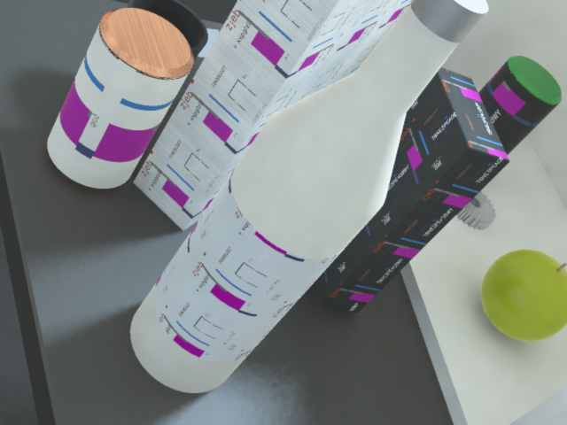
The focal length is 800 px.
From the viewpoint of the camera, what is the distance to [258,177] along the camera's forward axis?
0.410 m

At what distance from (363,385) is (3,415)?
3.398 feet

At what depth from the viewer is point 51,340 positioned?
1.616 ft

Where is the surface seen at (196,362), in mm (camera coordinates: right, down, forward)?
(-54, 92, 493)

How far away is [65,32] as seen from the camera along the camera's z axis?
0.688 metres

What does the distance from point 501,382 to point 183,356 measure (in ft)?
0.976

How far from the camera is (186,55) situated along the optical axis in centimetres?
53.8

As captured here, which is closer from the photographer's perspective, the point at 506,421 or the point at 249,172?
the point at 249,172

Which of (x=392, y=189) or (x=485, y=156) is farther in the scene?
(x=392, y=189)

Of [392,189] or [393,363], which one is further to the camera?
[393,363]

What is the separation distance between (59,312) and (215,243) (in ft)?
0.433

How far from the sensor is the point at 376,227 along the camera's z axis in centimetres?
58.6

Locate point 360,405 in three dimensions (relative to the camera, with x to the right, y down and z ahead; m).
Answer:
(0.056, 0.140, 0.585)

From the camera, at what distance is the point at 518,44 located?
2.872 ft

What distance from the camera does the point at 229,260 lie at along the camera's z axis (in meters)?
0.437

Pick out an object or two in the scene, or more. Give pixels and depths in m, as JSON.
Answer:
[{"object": "bottle", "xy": [291, 205], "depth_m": 0.402}]

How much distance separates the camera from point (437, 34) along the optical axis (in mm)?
354

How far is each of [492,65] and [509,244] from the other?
0.707 ft
